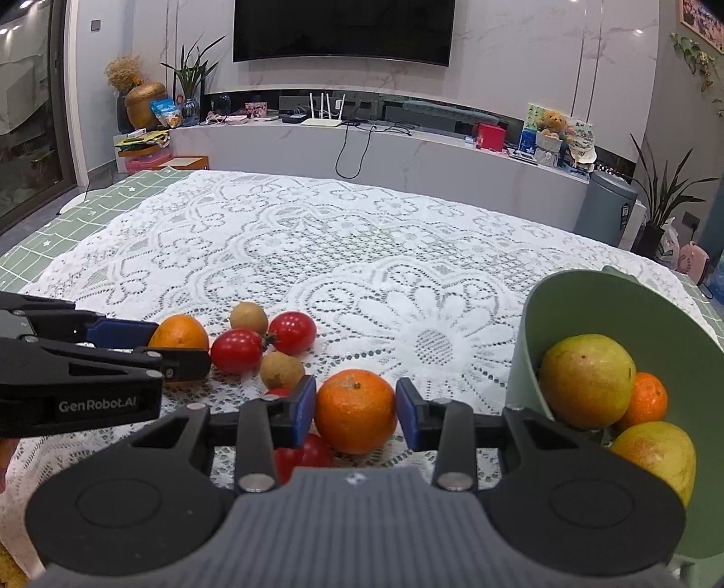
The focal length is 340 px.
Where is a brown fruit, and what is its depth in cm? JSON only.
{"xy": [280, 370], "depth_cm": 18.7}
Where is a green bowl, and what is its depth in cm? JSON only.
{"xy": [637, 327], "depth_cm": 18.4}
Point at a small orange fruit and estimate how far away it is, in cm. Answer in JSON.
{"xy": [179, 331], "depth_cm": 18.4}
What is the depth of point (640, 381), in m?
0.165
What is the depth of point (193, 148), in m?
1.765
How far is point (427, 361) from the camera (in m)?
0.230
